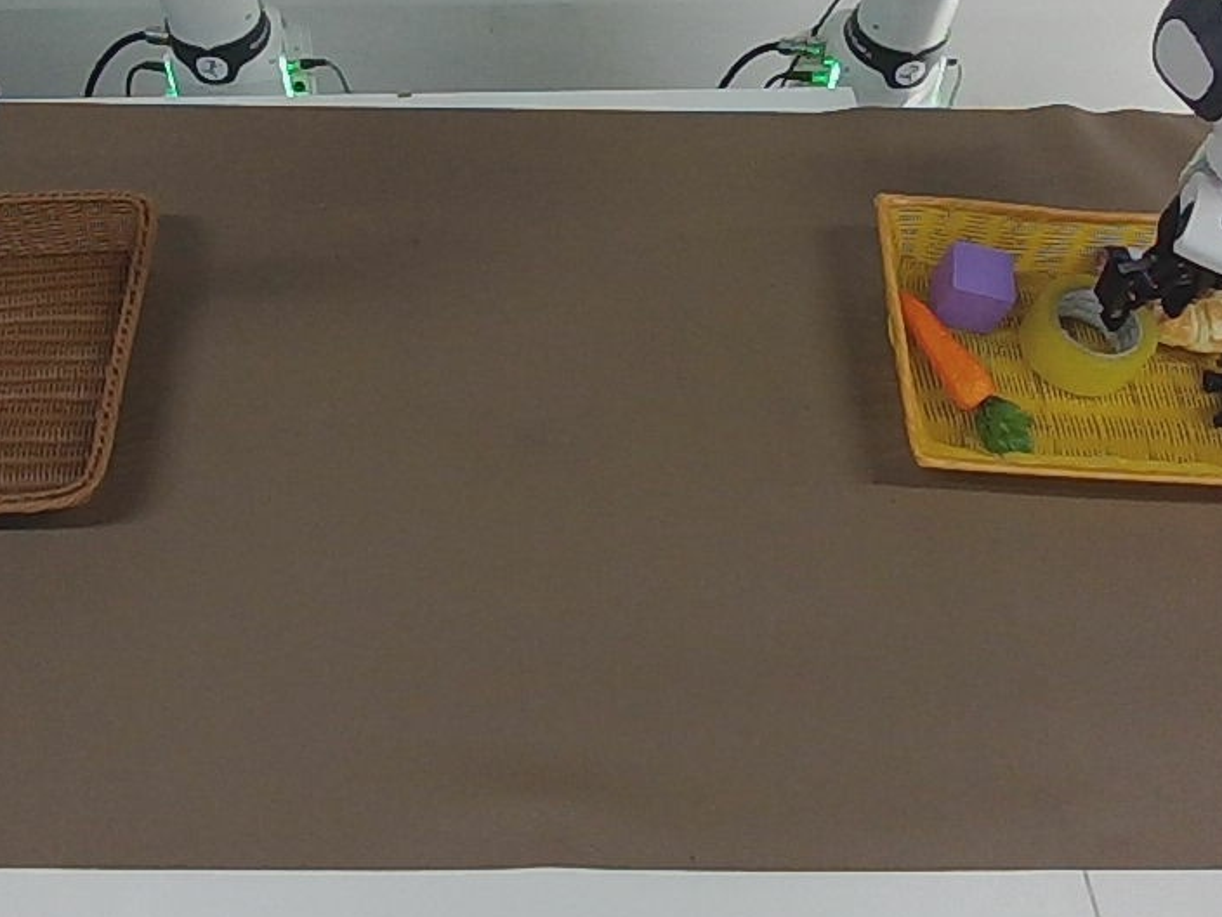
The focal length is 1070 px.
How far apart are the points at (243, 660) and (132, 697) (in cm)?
8.8
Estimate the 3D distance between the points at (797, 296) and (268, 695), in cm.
62.9
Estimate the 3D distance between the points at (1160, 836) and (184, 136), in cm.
113.4
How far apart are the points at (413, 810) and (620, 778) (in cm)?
15.8
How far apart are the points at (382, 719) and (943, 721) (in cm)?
44.6
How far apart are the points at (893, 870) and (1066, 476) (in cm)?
37.6
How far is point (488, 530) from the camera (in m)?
0.939
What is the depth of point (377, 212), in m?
1.153
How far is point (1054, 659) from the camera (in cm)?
87.9
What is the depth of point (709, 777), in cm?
82.3
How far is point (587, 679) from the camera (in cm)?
86.6
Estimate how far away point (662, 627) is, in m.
0.892
